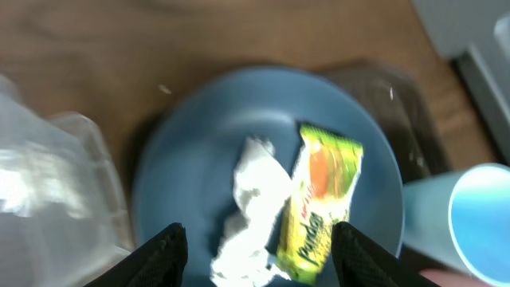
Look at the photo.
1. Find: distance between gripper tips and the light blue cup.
Roughly 193 mm.
